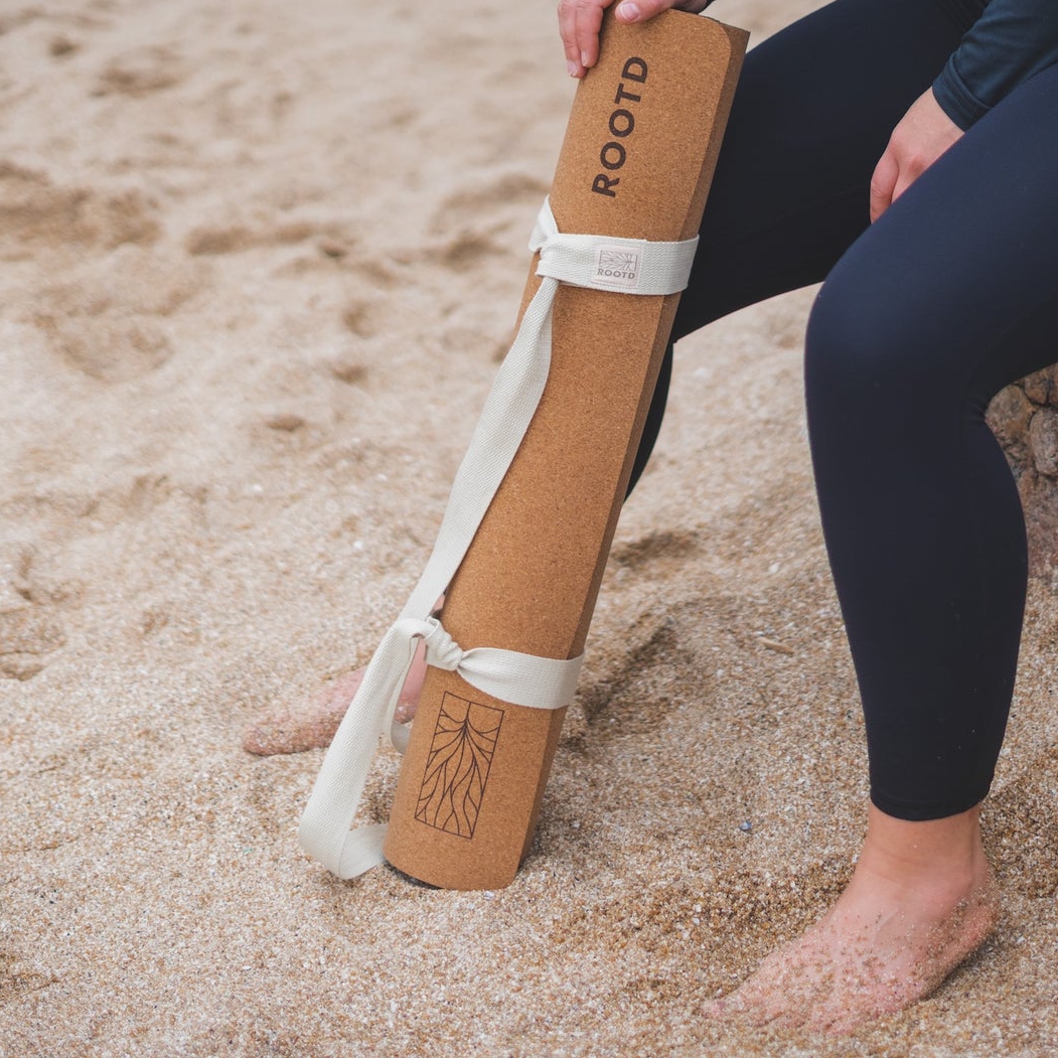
Depth estimate for the black leggings, please.
Answer:
Approximately 1.14 metres.
how far away is the rolled cork yoga mat at pixel (563,453) from the black leggings at pixel (986,290)
Answer:
Approximately 0.36 metres.
Depth reading at the rolled cork yoga mat?
Answer:
Approximately 1.35 metres.
Give me the range from the camera to the point at (375,852).
Answer:
Approximately 1.39 metres.
camera to the point at (810,141) distance pls
Answer:
Approximately 1.37 metres.
How far away does the point at (954,274) sit from the point where this was shot?
Answer:
Approximately 1.14 metres.
How far is the point at (908,256) from where the picture was taken?
Answer:
Approximately 1.16 metres.
Checking: how far is the point at (908,256) from the point at (954,274)?
Answer:
Approximately 0.03 metres.
